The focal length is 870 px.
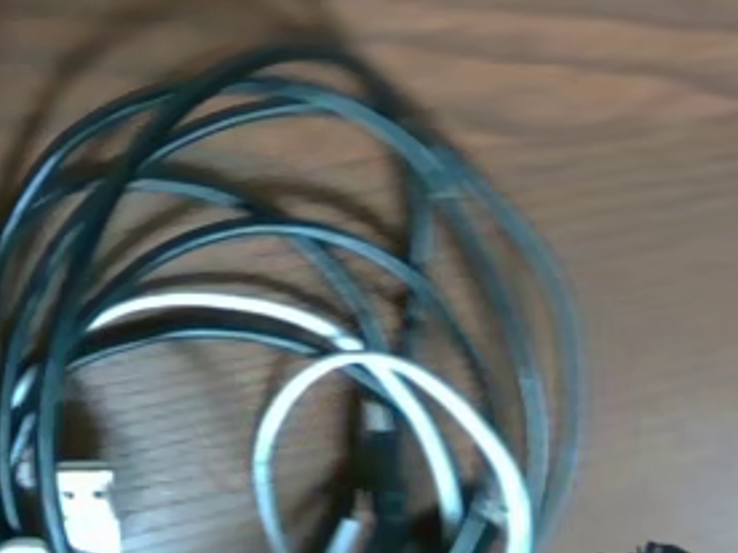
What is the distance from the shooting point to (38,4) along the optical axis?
0.190 meters

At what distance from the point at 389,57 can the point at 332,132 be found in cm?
2.6

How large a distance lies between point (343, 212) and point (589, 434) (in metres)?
0.112

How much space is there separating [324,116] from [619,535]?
0.169 meters

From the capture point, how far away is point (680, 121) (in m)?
0.287

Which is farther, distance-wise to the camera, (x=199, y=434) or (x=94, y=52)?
(x=199, y=434)

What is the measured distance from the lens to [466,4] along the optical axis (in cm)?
24.5

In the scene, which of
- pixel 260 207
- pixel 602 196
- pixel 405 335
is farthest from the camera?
pixel 602 196

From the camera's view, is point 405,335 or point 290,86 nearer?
point 290,86

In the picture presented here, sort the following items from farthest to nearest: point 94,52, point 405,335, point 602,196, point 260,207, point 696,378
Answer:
1. point 696,378
2. point 602,196
3. point 405,335
4. point 260,207
5. point 94,52

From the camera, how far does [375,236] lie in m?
0.239

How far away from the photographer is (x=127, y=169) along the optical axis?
191mm

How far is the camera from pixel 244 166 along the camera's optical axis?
8.58 inches

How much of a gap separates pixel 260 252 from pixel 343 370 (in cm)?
3.8

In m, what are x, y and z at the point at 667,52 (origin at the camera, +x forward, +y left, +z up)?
(0.281, -0.089, 0.068)

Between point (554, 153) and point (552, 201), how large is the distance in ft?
0.046

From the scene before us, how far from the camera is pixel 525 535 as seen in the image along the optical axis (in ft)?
0.766

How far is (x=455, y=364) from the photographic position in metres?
0.255

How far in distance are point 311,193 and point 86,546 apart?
104 mm

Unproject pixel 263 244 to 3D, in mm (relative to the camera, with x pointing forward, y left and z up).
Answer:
(223, 28, 8)

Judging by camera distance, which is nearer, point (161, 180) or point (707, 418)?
point (161, 180)

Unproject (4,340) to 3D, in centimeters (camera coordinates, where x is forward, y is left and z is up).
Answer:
(19.1, 8.4, -1.5)

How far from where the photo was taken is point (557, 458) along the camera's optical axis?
27.8 cm
